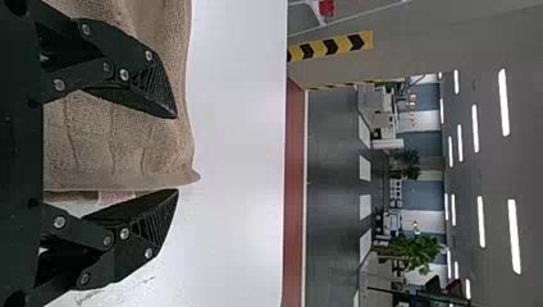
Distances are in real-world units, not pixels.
The vector from point <300, 129> to point <351, 228> has a length of 3.1m.
The vector from point <525, 36> to point <325, 134> has a length of 2.3m.
The vector from point <400, 22> to point <415, 131> has a length of 13.2m.
Depth-wise, point <300, 129> exceeds point <400, 22> by 1.1m.
Measured from the camera, the closer of point <237, 119> and point <415, 131> is point <237, 119>.
The z-distance from the camera to point <525, 36> is 1.8m.
The image puts point <325, 134> at a depth of 3.9m.
